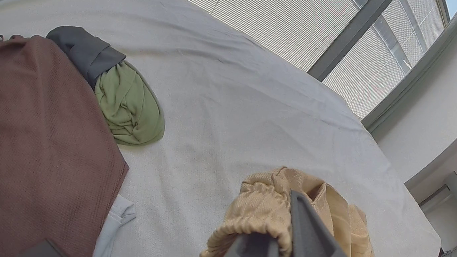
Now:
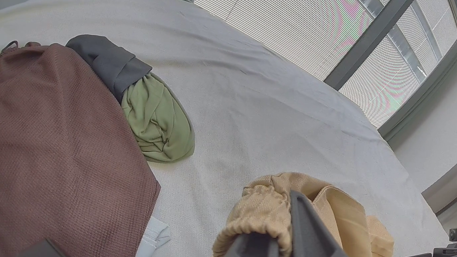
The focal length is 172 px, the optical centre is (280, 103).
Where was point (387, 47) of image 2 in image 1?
[373, 39]
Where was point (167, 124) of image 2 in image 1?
[136, 108]
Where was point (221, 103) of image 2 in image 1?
[194, 91]
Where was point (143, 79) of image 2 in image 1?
[116, 66]
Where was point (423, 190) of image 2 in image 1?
[406, 180]
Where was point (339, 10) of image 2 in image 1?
[323, 1]
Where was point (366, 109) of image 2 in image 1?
[350, 100]
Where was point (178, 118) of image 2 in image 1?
[148, 103]
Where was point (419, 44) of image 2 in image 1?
[406, 38]
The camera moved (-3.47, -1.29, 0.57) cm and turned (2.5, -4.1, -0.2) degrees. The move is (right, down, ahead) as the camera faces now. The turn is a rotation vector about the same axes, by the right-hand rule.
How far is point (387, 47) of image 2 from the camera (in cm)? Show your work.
Same point in image 1: (373, 39)
Lens distortion: too large to triangulate
Estimated depth ≈ 134.3 cm
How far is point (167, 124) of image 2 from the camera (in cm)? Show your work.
Same point in image 1: (136, 108)
Lens distortion: too large to triangulate
Estimated depth ≈ 20.7 cm
